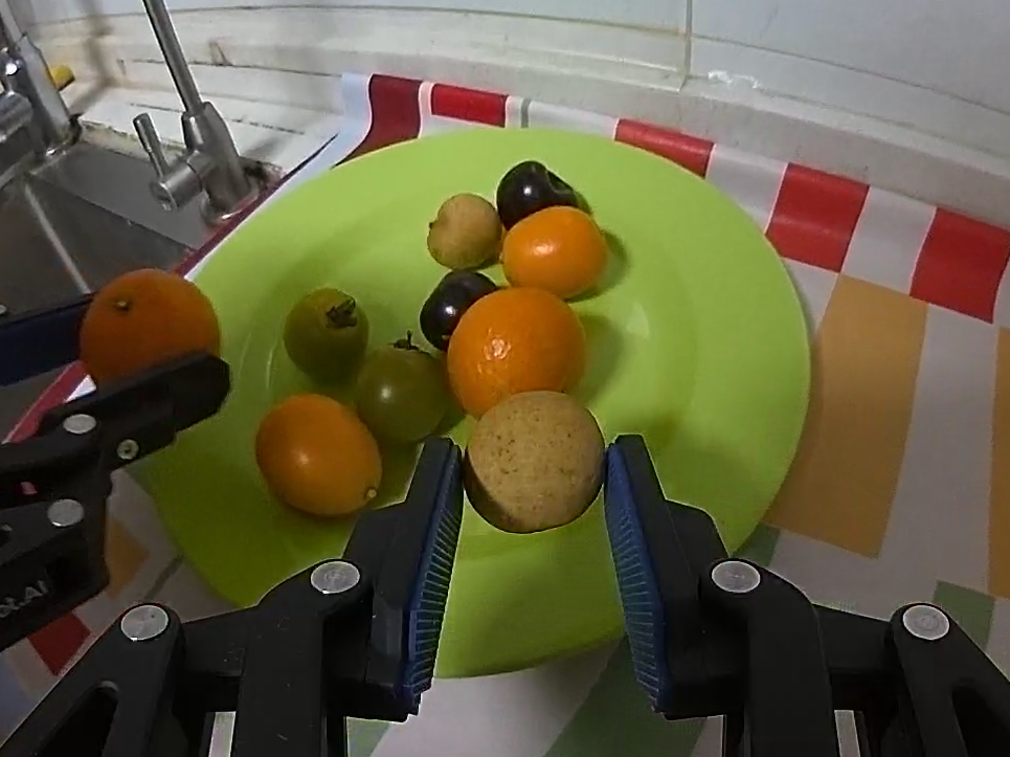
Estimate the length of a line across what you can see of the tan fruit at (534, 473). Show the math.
True span ~ 2.7 cm
Endpoints: (532, 533), (537, 390)
Apparent span = sqrt((537 - 532)**2 + (533 - 390)**2) = 143 px
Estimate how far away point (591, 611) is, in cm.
13.6
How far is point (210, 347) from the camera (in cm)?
15.5
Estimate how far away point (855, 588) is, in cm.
14.5
